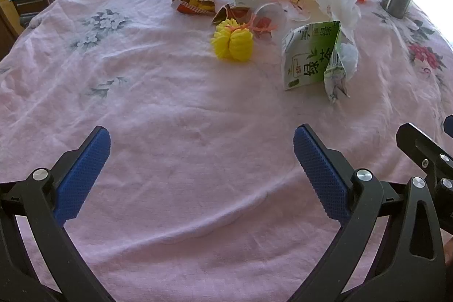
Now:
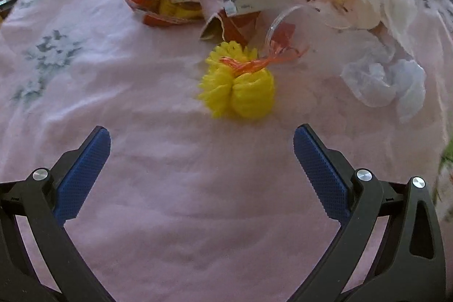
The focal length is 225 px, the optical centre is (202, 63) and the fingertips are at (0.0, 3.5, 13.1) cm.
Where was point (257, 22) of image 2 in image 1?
[247, 14]
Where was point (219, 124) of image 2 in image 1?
[221, 63]
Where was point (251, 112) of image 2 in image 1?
[240, 52]
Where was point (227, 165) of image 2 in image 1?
[223, 85]
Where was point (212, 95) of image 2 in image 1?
[218, 41]
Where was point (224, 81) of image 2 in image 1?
[225, 34]
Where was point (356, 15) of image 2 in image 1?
[308, 12]
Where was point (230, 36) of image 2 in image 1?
[231, 18]
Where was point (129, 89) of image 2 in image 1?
[166, 43]
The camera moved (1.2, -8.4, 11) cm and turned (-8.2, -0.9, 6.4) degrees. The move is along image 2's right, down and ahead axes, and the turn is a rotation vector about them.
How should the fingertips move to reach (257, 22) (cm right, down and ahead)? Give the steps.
In image 1: (247, 14)
Lens distortion: small
Corrected for the turn = (247, 14) rotated by (8.2, 0.9, -6.4) degrees = (245, -26)
Parallax in y = -26 − 22 = -48 px
Pixels from centre = -26 − 63 = -89 px
Depth = (focal length × move down − pixels from centre × move ahead) ÷ parallax = (225 × (-8.4) − (-89) × 11) ÷ (-48) = (-1890 − (-979)) ÷ (-48) = -911 ÷ (-48) = 19.0 cm
Right of the camera ≈ 4.8 cm
Down from the camera ≈ -3.7 cm
From the fingertips = (right, down, depth) − fingertips = (4.8, -3.7, 19.0) − (0.0, 3.5, 13.1) = (4.8, -7.2, 5.9) cm
Would closing now pinch that exact spot? no
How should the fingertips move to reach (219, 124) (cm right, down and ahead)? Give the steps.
In image 1: (221, 63)
Lens distortion: small
Corrected for the turn = (221, 63) rotated by (8.2, 0.9, -6.4) degrees = (223, 28)
Parallax in y = 28 − 124 = -96 px
Pixels from centre = 28 − 63 = -35 px
Depth = (focal length × move down − pixels from centre × move ahead) ÷ parallax = (225 × (-8.4) − (-35) × 11) ÷ (-96) = (-1890 − (-385)) ÷ (-96) = -1505 ÷ (-96) = 15.7 cm
Right of the camera = (x − centre x) × depth ÷ focal length = (219 − 202) × 15.7 ÷ 225 = 1.2 cm
Down from the camera = (y − centre y) × depth ÷ focal length = (124 − 63) × 15.7 ÷ 225 = 4.3 cm
From the fingertips = (right, down, depth) − fingertips = (1.2, 4.3, 15.7) − (0.0, 3.5, 13.1) = (1.2, 0.8, 2.6) cm
Would closing now pinch that exact spot? no
